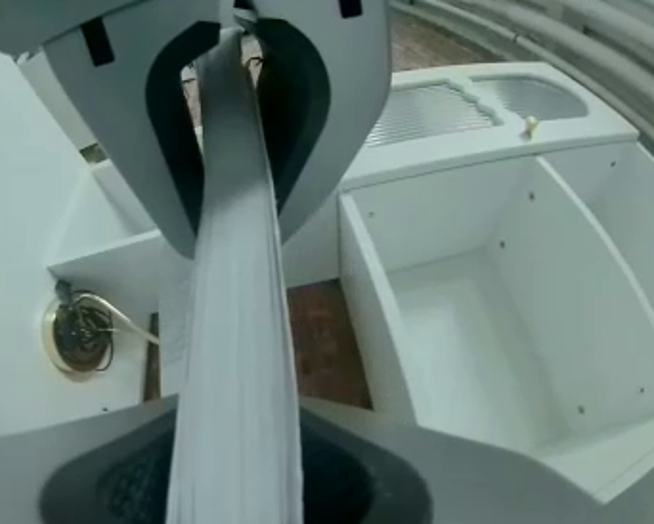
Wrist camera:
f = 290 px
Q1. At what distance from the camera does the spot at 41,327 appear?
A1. 12.3 in

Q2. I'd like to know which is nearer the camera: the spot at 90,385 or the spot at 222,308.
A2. the spot at 222,308

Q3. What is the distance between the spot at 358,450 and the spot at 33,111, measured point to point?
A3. 27.4 in

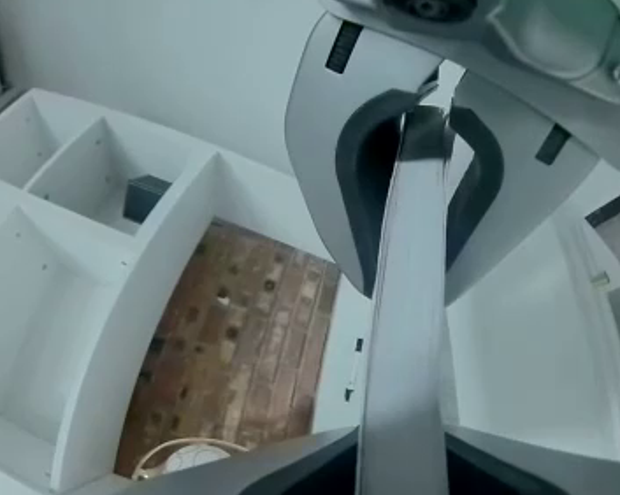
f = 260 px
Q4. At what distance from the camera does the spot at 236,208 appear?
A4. 30.4 in

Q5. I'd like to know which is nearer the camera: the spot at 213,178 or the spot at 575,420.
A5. the spot at 575,420

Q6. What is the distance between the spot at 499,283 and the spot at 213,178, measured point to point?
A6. 26.0 in

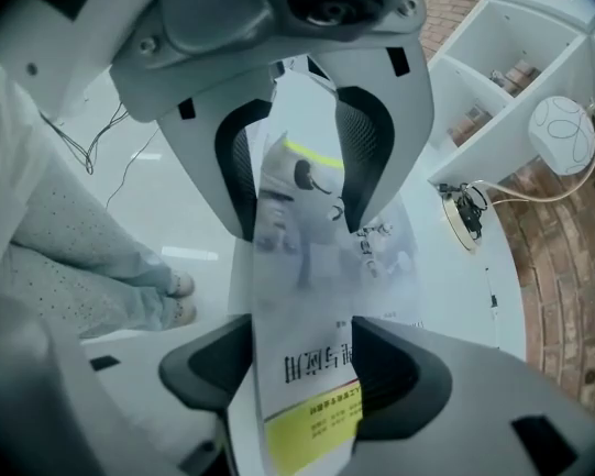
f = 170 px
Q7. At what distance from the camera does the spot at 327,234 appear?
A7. 5.2 in

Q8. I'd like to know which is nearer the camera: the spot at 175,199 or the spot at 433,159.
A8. the spot at 433,159

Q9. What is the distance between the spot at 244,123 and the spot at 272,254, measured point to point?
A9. 3.0 in

